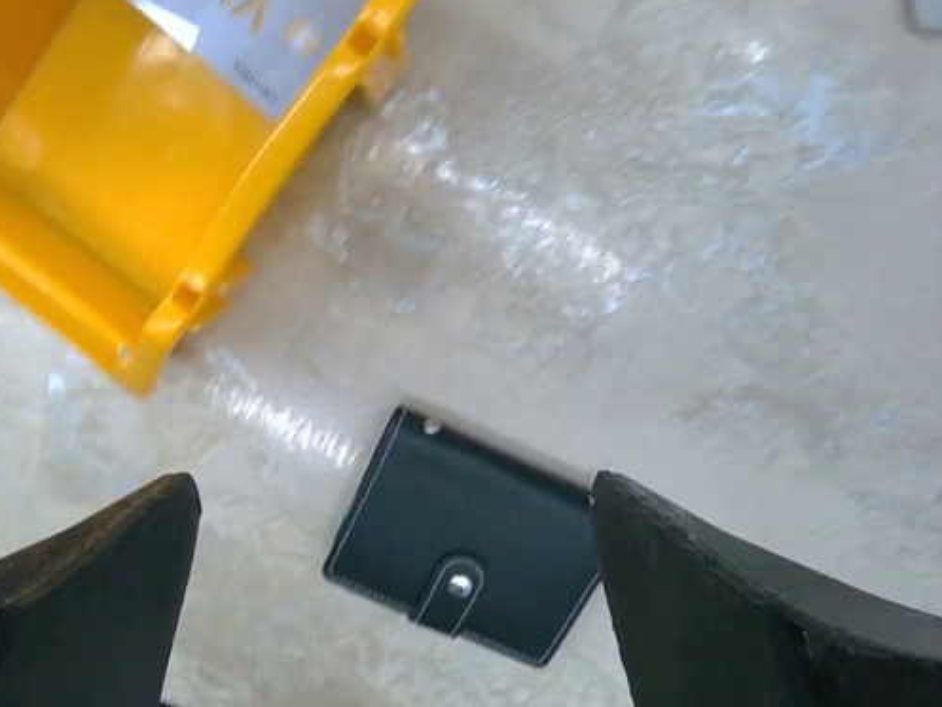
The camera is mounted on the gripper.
In this shot, the vertical image direction of the card holder at x=463, y=539 with respect to the yellow bin at x=29, y=122 is down.
For the card holder at x=463, y=539 to get to the yellow bin at x=29, y=122, it must be dragged across the image to the left.
